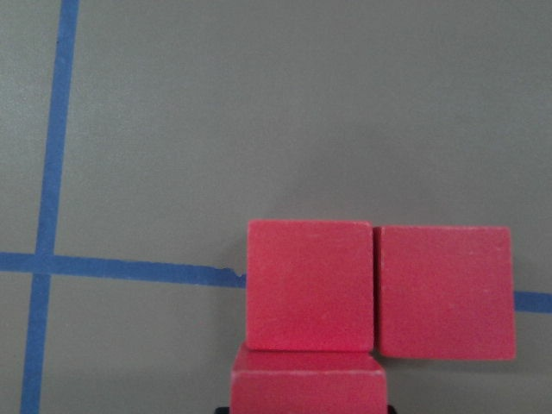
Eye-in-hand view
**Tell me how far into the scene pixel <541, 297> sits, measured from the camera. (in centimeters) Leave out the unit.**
20.4

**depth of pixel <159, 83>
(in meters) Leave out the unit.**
0.218

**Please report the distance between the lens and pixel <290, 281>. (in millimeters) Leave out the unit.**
159

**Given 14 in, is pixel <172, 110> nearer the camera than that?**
Yes.

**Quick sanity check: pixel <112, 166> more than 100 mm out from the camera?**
Yes.

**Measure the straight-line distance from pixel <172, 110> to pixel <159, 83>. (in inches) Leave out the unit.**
0.7

